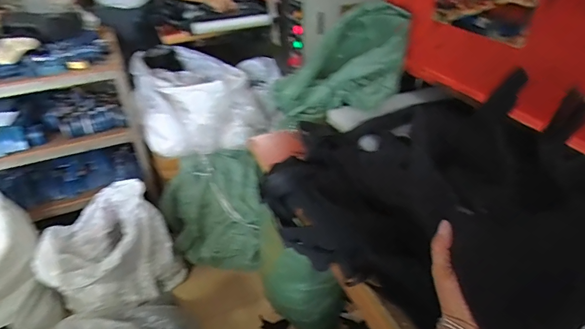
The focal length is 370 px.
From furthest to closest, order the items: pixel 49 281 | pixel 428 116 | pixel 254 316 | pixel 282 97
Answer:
pixel 254 316
pixel 49 281
pixel 282 97
pixel 428 116

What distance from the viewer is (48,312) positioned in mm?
1602

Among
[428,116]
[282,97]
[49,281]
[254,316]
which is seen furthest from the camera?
[254,316]

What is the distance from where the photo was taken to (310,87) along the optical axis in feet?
3.659

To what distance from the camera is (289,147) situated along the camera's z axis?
3.184 feet

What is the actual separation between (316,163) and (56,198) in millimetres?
1489

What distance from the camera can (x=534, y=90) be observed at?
0.779m

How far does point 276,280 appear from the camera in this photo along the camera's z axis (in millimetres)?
1603

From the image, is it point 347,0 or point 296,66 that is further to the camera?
point 296,66

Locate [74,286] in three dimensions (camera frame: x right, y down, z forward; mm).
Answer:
(-869, 487, 1476)

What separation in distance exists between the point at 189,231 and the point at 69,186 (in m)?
0.597

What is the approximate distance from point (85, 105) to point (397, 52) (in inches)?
54.32

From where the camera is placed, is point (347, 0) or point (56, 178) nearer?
point (347, 0)

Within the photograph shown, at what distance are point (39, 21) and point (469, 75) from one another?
5.208 feet

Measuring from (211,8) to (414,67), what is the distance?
105.7cm

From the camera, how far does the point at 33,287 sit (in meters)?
1.521

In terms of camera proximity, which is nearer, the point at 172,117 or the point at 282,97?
the point at 282,97

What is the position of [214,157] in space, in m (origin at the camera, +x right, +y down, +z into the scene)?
(-0.341, -0.031, 1.615)

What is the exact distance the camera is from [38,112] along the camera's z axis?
1518 mm

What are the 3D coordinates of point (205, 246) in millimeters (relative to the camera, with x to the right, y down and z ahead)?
(-403, 383, 1718)

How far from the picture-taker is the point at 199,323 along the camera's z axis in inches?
61.29

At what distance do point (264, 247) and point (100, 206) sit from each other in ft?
2.339

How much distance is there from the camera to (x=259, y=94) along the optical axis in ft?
5.851
